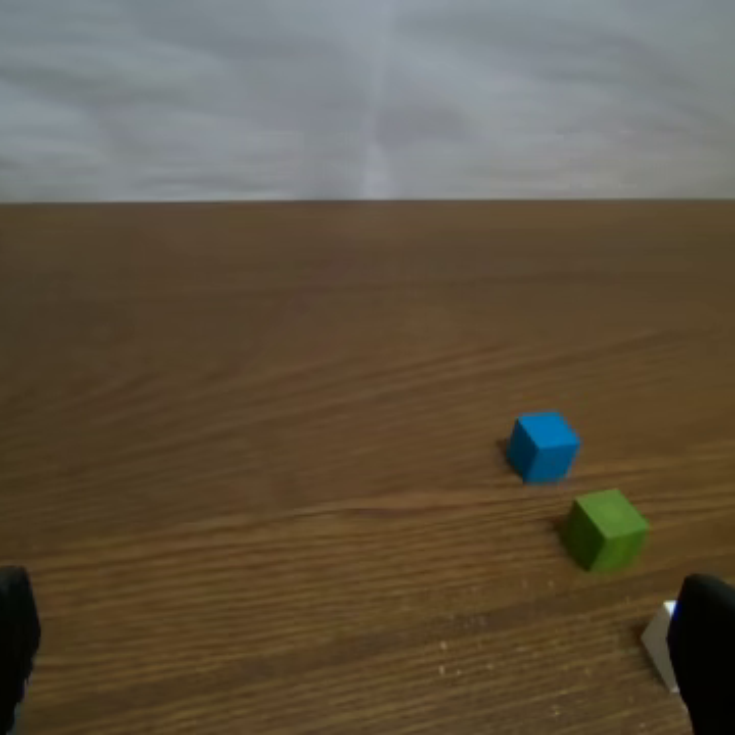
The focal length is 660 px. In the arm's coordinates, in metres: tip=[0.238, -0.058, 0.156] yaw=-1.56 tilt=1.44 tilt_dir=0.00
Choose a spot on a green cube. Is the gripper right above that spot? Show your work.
Green cube: at (607, 527)
Going straight down, the gripper lands: below the image
Offset right in the image ≈ 0.130 m
Offset up in the image ≈ 0.163 m
Image right, in the arm's axes = (cos(yaw), sin(yaw)) = (cos(-1.56), sin(-1.56)) = (0.011, -1.000)
Image up, in the arm's axes = (-sin(yaw), cos(yaw)) = (1.000, 0.011)
Move = offset right × image right + offset up × image up = 0.130 × (0.011, -1.000) + 0.163 × (1.000, 0.011) = (0.164, -0.128) m
Goal = tip + move = (0.238, -0.058) + (0.164, -0.128) = (0.402, -0.186) m
Length of the move = √(0.164² + (-0.128)²) = 0.208 m
Lined up (within 0.02 m)? 0.208 ≥ 0.02, so no
